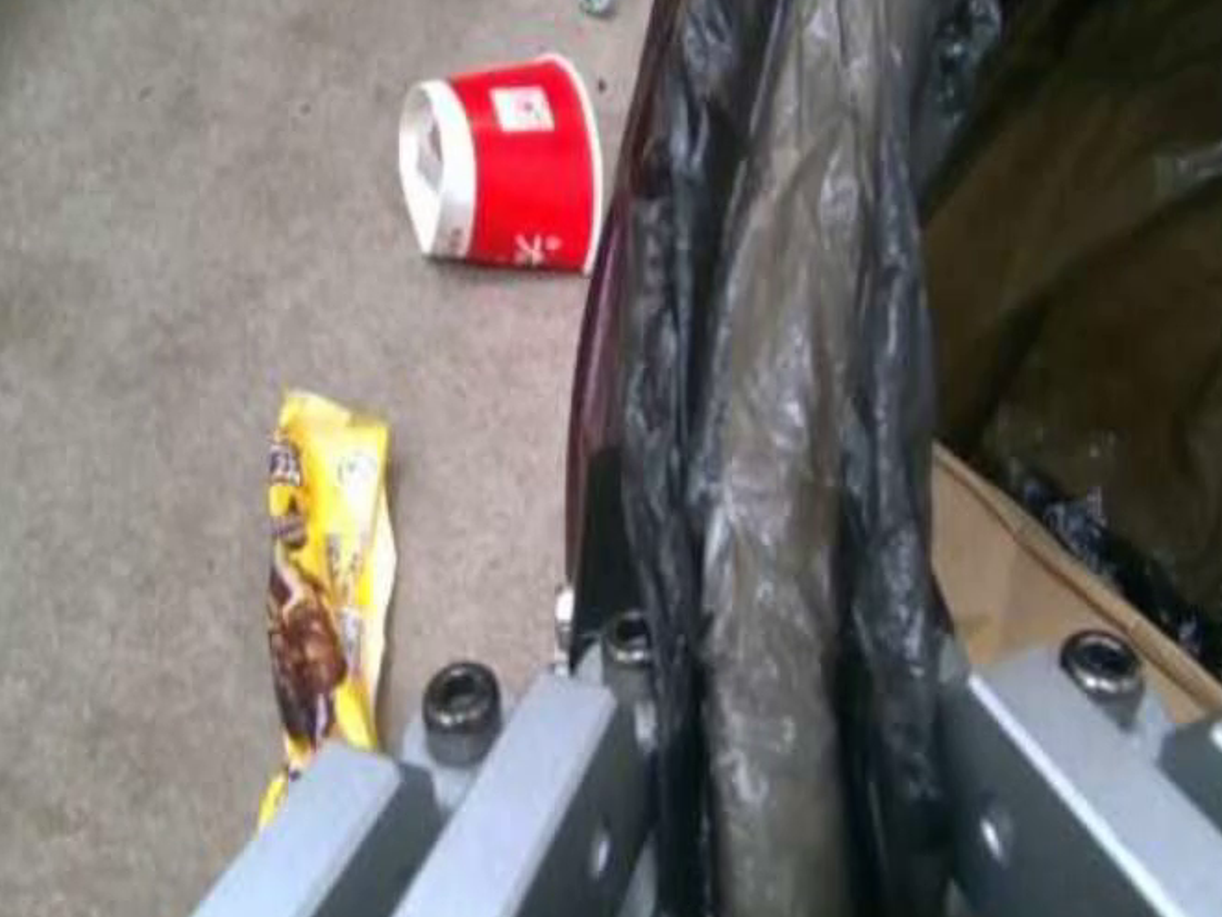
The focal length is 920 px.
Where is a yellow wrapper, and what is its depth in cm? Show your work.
Position in the image: (331, 574)
Edges: (269, 607), (388, 610)
Span in pixels = sqrt((388 - 269)^2 + (610 - 607)^2) = 119 px
True span: about 6.1 cm
Distance = focal length * true span / span in pixels = 920 * 6.1 / 119 = 47.2 cm
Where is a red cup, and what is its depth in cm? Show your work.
Position in the image: (498, 145)
Edges: (400, 163), (601, 163)
Span in pixels = 601 - 400 = 201 px
True span: about 13.9 cm
Distance = focal length * true span / span in pixels = 920 * 13.9 / 201 = 63.6 cm
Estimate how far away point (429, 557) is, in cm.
51.5
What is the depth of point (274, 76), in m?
0.738
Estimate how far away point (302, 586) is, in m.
0.456
